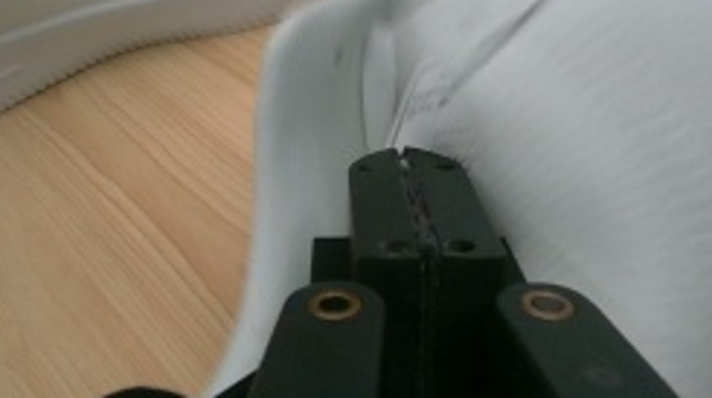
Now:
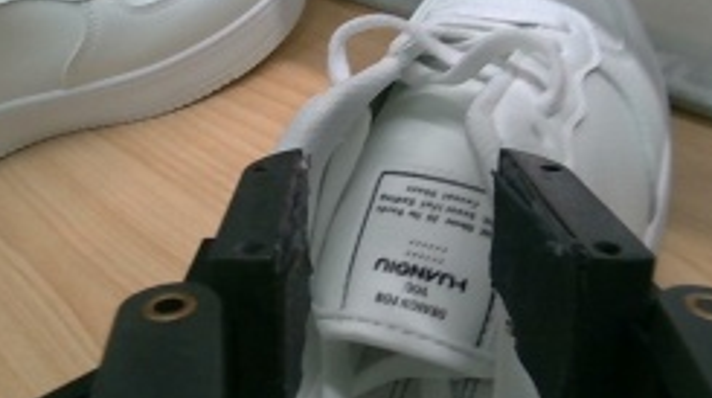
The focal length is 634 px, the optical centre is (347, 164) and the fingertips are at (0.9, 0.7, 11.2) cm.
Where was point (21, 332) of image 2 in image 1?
[122, 269]
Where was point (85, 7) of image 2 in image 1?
out of view
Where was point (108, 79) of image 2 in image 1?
out of view
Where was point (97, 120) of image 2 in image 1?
[188, 30]
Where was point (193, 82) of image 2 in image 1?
out of view
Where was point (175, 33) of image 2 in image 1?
out of view
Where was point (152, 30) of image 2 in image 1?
out of view
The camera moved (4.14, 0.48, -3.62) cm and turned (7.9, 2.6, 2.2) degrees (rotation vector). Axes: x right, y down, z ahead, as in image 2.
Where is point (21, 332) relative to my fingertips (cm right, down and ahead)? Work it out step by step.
In image 1: (122, 269)
Lens distortion: small
Without the rotation = (122, 269) rotated by (-7.9, -2.6, -2.2) degrees = (87, 374)
Disparity in x = 87 - 21 = 66 px
Pixels from centre = 87 - 347 = -260 px
Depth = (focal length * move right - pixels from centre * move ahead) / disparity = (634 * 4.14 - (-260) * (-3.62)) / 66 = (2624.76 - 941.2) / 66 = 1683.56 / 66 = 25.5 cm
Right of the camera = (x - centre x) * depth / focal length = (21 - 347) * 25.5 / 634 = -13.1 cm
Down from the camera = (y - centre y) * depth / focal length = (332 - 164) * 25.5 / 634 = 6.8 cm
From the fingertips = (right, down, depth) - fingertips = (-13.1, 6.8, 25.5) - (0.9, 0.7, 11.2) = (-14.0, 6.1, 14.3) cm
Between the fingers? no
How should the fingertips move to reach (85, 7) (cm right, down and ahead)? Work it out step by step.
In image 1: out of view, so can't triangulate
Depth ≈ 28.9 cm
Right of the camera = (x - centre x) * depth / focal length = (85 - 347) * 28.9 / 634 = -11.9 cm
Down from the camera = (y - centre y) * depth / focal length = (7 - 164) * 28.9 / 634 = -7.2 cm
From the fingertips = (right, down, depth) - fingertips = (-11.9, -7.2, 28.9) - (0.9, 0.7, 11.2) = (-12.8, -7.9, 17.7) cm
Between the fingers? no
